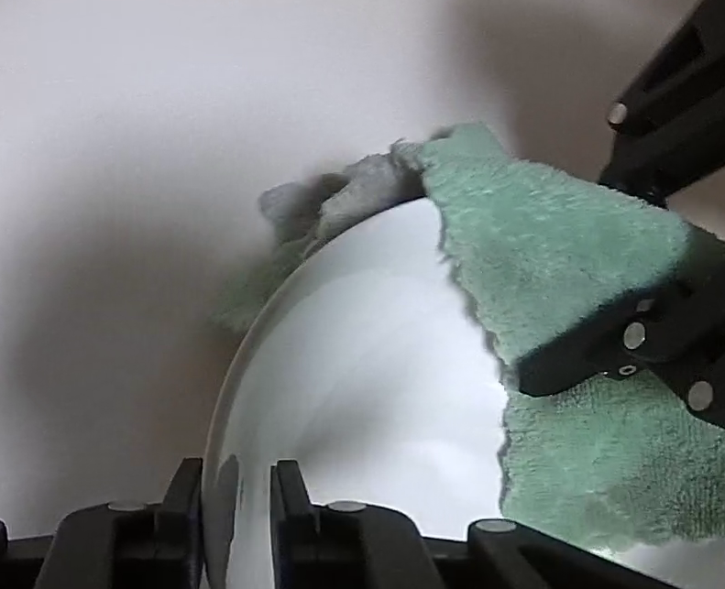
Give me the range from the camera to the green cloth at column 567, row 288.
181 mm.
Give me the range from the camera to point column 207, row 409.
245 mm.
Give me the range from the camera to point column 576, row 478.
207 mm.
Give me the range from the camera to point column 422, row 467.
210 mm.
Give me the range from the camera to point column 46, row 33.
317 mm.
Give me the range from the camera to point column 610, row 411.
196 mm.
